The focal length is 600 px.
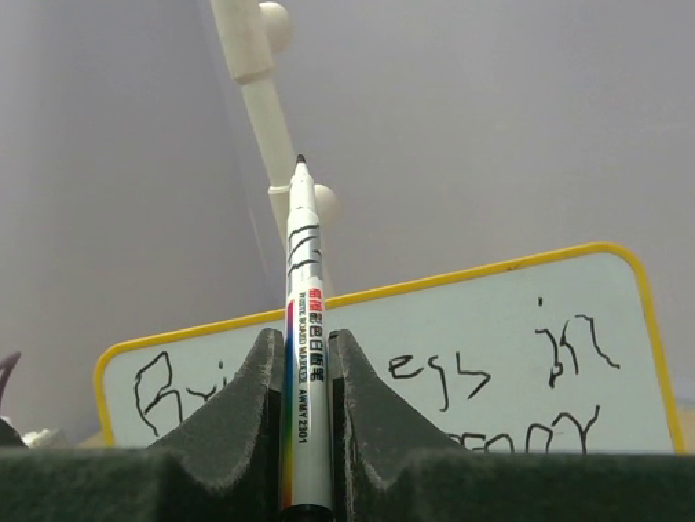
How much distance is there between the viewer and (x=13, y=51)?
0.747 metres

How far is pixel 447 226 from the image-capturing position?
79.9cm

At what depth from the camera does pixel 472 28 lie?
68.2cm

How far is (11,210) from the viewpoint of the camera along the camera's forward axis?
75.4cm

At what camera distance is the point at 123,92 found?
2.830 feet

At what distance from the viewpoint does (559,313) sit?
1.182ft

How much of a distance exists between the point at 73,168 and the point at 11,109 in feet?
0.349

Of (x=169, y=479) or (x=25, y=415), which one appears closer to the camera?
(x=169, y=479)

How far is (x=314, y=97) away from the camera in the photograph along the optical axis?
2.848 ft

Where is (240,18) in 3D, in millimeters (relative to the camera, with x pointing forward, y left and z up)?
(427, 77, 173)

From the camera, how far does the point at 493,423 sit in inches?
14.20

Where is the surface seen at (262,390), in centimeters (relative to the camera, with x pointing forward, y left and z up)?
(10.2, 1.5, -2.2)

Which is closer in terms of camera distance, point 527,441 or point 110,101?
point 527,441

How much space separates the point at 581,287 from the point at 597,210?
13.32 inches

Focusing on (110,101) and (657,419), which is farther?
(110,101)

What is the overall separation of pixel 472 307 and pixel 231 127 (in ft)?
2.427

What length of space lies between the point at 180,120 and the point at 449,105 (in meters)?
0.437

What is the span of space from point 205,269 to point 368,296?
669 millimetres

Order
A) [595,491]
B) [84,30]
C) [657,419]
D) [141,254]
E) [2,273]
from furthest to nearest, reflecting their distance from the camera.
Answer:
[141,254] > [84,30] > [2,273] > [657,419] > [595,491]

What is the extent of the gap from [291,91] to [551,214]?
0.421 m

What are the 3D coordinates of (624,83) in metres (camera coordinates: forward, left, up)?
(0.603, -0.270, 0.174)

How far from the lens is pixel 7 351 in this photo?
2.480 ft

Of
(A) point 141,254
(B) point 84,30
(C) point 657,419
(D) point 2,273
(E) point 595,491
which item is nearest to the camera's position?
(E) point 595,491
